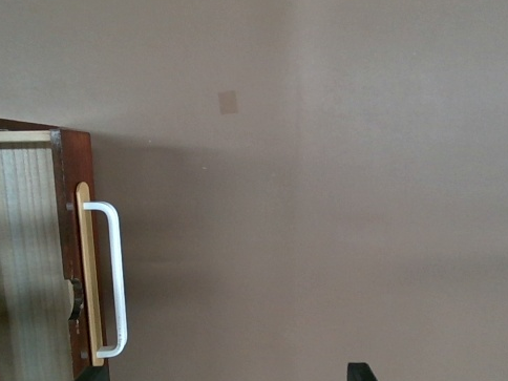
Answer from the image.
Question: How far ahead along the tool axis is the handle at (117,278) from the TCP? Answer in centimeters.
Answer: 25.8 centimeters in the pointing direction.

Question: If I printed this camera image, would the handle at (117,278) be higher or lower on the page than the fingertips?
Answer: In the camera image, the handle at (117,278) appears higher than the fingertips.

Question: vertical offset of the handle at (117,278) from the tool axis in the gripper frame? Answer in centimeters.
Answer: The TCP, moving up or down in the tool frame to center on the handle at (117,278), needs to go 5.1 centimeters down.

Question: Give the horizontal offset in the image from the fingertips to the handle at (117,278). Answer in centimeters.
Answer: 13.1 centimeters left to line up with the handle at (117,278).

